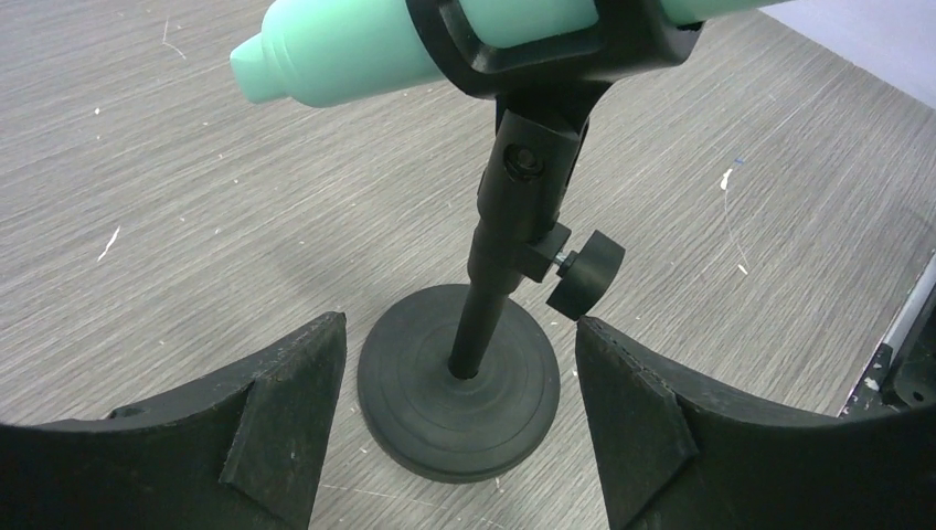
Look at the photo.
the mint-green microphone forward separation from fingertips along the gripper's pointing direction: 32 mm
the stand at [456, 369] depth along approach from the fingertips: 37 mm
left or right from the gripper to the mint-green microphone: left
